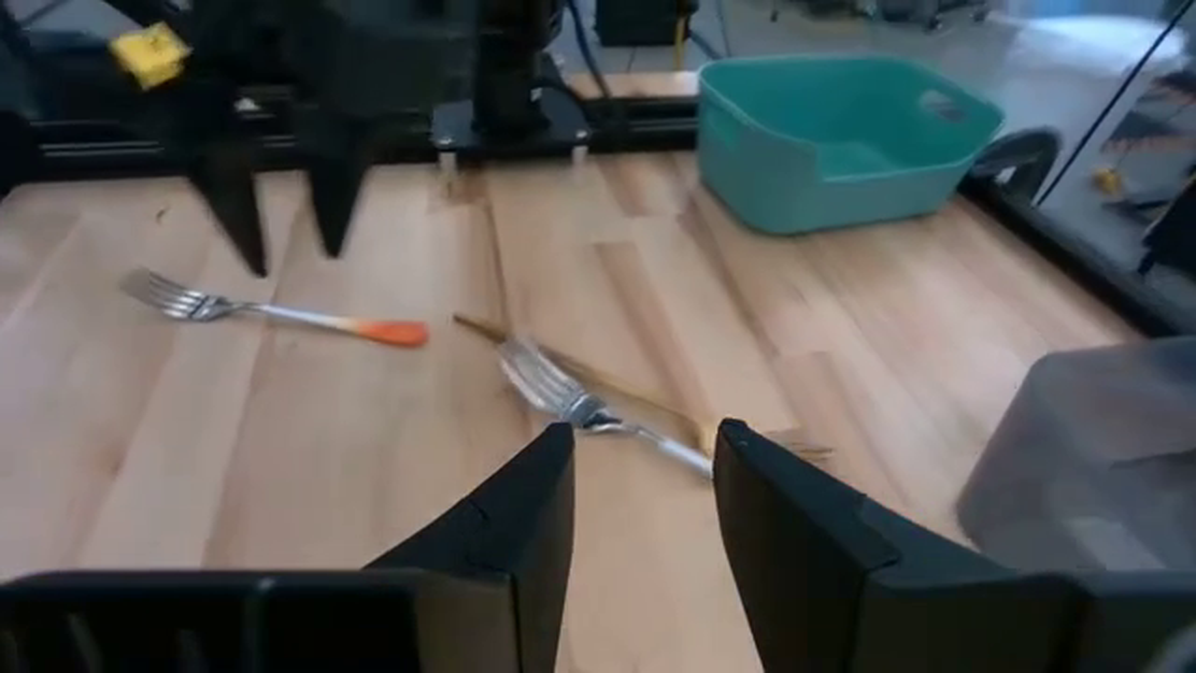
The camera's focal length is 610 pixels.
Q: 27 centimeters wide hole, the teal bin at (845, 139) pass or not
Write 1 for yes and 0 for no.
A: 1
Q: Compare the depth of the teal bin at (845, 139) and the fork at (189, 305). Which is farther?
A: the teal bin
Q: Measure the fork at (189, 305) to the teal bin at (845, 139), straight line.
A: 0.525 meters
